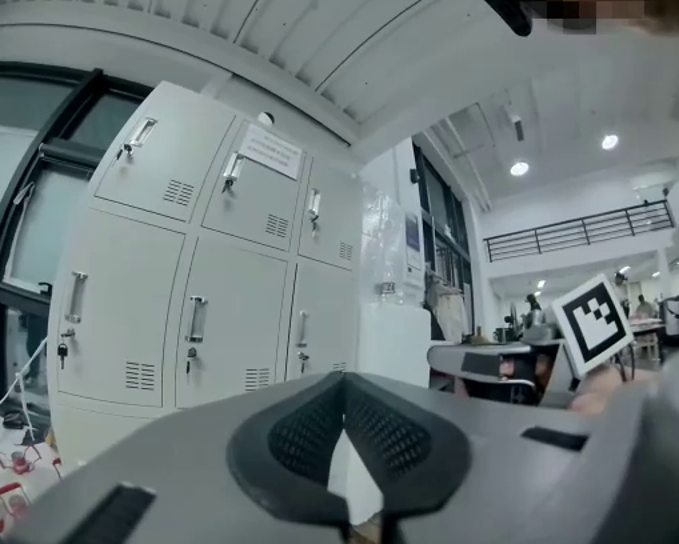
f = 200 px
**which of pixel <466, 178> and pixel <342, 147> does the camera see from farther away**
pixel <466, 178>

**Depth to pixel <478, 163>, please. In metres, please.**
4.39

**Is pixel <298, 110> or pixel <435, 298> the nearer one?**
pixel <298, 110>

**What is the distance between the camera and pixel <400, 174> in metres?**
2.25

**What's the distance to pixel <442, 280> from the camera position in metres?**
2.34

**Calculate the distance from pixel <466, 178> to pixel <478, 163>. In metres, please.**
0.54

